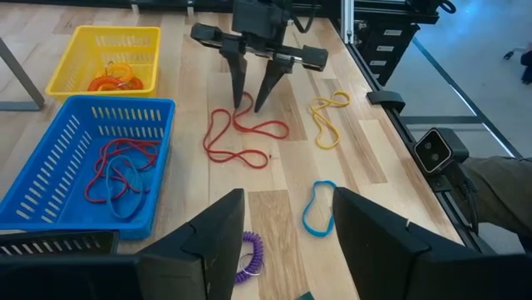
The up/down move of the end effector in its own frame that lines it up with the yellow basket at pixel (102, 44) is 7.1 cm up.
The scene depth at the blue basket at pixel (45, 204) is 24.4 cm.
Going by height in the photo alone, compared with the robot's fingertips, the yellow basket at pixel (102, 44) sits higher.
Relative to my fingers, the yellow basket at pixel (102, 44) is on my left.
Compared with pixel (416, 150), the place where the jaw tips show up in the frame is lower.
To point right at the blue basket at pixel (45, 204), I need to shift 21.5 cm to the left and 7.3 cm down.
